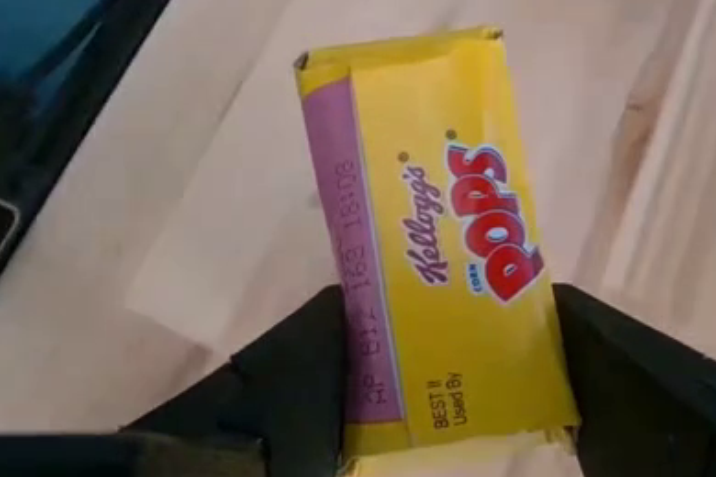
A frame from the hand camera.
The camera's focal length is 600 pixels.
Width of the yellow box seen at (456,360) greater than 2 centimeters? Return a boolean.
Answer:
True
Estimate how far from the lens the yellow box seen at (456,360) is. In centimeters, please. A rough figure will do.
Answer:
9 centimeters
